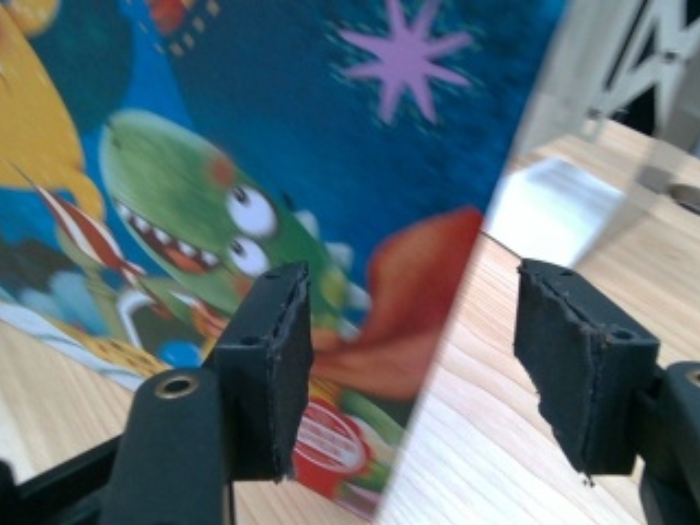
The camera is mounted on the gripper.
### What's the depth of the point at (574, 248) in this frame?
0.286 metres

### Checking: how far is the point at (110, 309) from my camera right now?
0.169 metres

### Between the point at (574, 248) and the point at (110, 309), how far is it?
0.252 metres

### From the camera's point of view, which is nearer: the point at (469, 62) or the point at (698, 25)?
The point at (469, 62)

